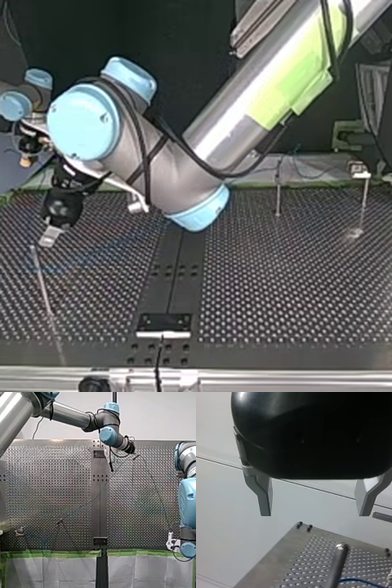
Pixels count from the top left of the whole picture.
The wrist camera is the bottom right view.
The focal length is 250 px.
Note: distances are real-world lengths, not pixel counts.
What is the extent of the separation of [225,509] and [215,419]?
0.576 metres

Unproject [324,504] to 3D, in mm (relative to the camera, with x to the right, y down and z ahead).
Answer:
(145, 68, 1166)

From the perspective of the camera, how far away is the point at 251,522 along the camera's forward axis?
1.276 metres

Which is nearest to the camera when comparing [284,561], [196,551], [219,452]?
[284,561]

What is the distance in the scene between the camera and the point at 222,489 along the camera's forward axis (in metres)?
1.287

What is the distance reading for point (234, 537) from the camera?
1.317 m

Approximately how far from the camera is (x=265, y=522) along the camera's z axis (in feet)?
4.112

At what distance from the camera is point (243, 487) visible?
49.34 inches

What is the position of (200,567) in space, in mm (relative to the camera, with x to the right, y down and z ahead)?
(-530, 438, 1405)

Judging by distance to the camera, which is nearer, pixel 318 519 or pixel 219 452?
pixel 318 519

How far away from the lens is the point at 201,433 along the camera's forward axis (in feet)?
5.083

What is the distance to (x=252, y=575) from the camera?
0.407m

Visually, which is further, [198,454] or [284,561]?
[198,454]

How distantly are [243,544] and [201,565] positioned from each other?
308 millimetres

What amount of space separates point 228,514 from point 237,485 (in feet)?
0.556

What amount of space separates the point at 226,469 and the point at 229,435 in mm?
338

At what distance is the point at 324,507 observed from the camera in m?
1.168

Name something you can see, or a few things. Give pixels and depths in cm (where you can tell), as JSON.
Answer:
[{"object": "cable", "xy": [353, 580]}, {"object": "plain upright post", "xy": [340, 555], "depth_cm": 19.9}]
